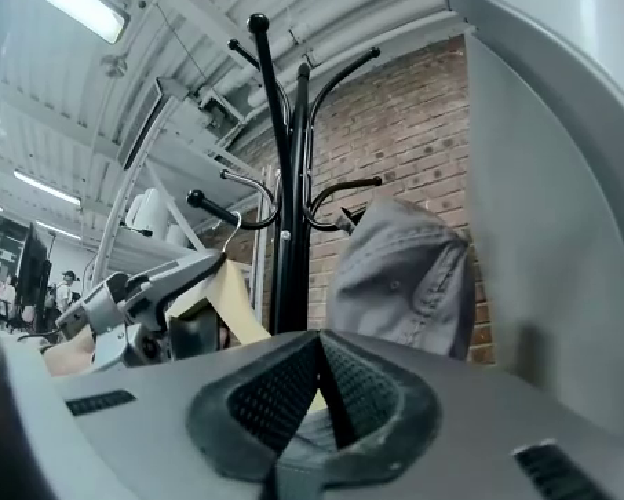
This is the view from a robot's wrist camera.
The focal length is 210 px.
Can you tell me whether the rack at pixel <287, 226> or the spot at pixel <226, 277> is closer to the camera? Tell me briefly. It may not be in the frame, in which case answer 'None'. Looks like the spot at pixel <226, 277>.
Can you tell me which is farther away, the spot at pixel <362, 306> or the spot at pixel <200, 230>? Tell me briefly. It's the spot at pixel <200, 230>.
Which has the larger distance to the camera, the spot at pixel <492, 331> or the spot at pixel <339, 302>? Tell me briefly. Probably the spot at pixel <492, 331>.
